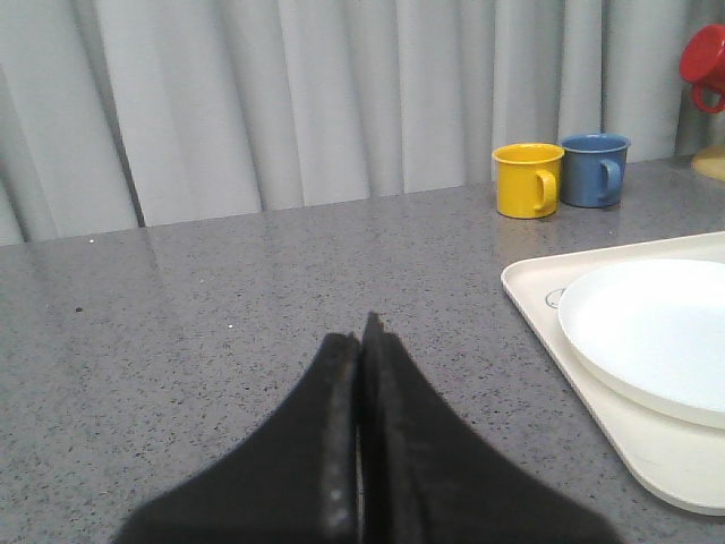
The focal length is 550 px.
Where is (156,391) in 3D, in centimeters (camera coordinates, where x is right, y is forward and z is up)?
(-15.1, 40.9, -10.6)

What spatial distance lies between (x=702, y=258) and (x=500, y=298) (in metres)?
0.190

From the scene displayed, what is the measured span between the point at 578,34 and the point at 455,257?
0.353 m

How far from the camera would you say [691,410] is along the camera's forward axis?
314mm

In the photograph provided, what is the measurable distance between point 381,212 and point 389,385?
61.0 cm

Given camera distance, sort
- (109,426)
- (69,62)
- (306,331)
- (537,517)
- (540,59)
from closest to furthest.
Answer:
1. (537,517)
2. (109,426)
3. (306,331)
4. (69,62)
5. (540,59)

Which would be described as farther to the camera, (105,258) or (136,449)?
(105,258)

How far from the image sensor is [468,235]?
61.0cm

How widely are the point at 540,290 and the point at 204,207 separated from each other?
44.6 cm

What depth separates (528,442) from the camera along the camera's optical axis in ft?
1.074

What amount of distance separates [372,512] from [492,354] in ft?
1.098

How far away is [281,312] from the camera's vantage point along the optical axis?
49.5cm

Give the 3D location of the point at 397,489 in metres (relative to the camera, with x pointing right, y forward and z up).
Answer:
(0.004, 0.072, -0.031)

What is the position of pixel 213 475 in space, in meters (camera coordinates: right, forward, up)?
(-0.018, 0.067, -0.027)

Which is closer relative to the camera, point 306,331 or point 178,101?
point 306,331

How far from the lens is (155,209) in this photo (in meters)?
0.719

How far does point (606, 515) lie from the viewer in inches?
11.03

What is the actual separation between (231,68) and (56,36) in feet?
0.634

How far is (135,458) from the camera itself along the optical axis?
1.144ft

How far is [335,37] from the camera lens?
2.192ft

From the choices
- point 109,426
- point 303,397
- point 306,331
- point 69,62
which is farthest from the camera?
point 69,62

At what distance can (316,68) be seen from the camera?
26.64 inches

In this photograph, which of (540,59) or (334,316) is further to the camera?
(540,59)
